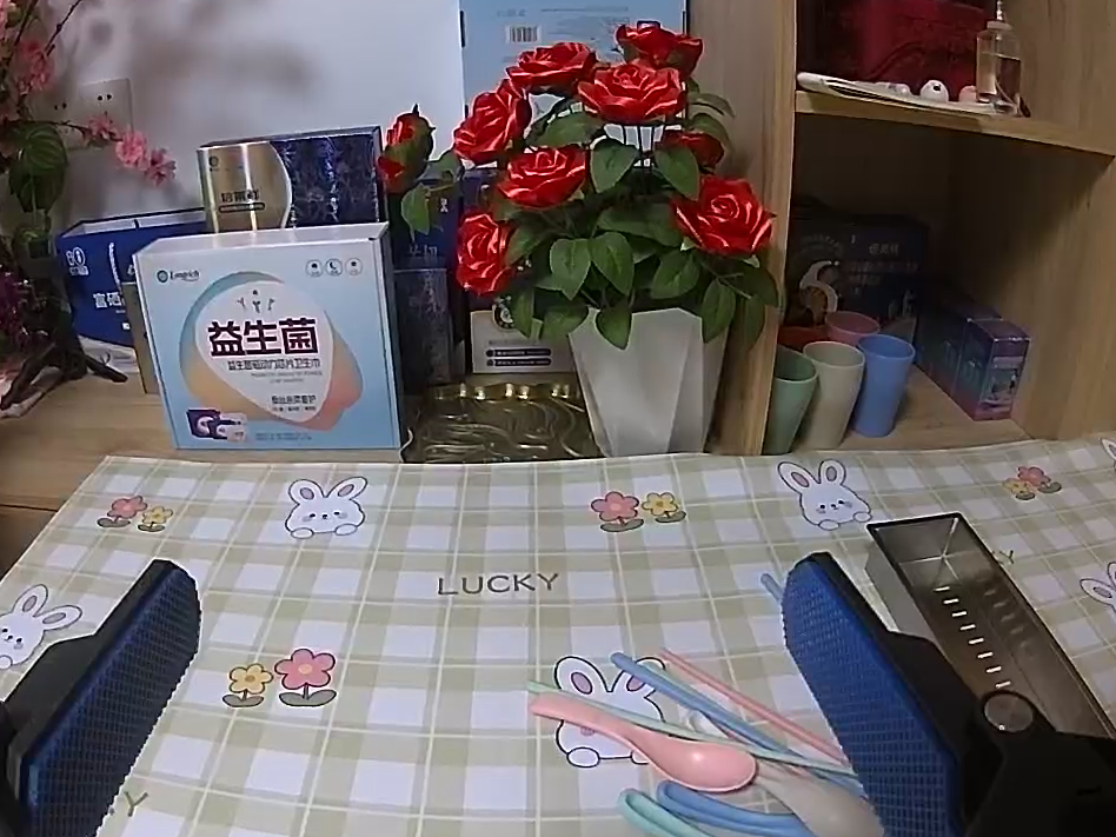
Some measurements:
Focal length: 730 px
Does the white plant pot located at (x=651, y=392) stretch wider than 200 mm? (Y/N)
N

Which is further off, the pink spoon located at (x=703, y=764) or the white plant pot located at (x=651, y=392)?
white plant pot

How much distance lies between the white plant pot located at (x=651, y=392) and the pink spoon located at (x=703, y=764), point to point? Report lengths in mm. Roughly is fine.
370

